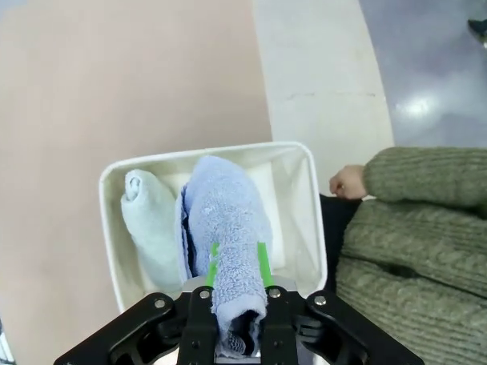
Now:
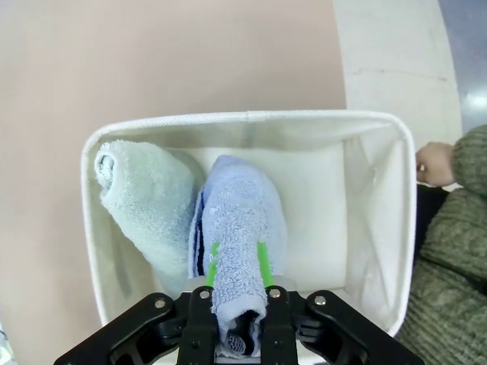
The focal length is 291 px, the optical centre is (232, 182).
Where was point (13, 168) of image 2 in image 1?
[16, 199]
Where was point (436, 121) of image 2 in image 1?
[366, 132]
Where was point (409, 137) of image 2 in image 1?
[310, 154]
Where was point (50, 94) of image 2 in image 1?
[46, 137]
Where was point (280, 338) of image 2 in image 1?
on the gripper
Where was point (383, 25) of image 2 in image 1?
[313, 51]
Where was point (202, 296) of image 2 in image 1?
on the gripper
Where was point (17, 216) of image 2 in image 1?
[22, 239]
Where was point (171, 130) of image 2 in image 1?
[157, 163]
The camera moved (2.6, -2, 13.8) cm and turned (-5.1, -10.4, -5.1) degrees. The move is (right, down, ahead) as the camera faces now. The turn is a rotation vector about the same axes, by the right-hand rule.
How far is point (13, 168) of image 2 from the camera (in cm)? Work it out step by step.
In image 1: (16, 199)
Lens distortion: too large to triangulate
Depth by eye ≈ 36.0 cm
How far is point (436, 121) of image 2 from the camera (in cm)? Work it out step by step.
In image 1: (366, 132)
Lens distortion: too large to triangulate
Depth by eye ≈ 120.9 cm
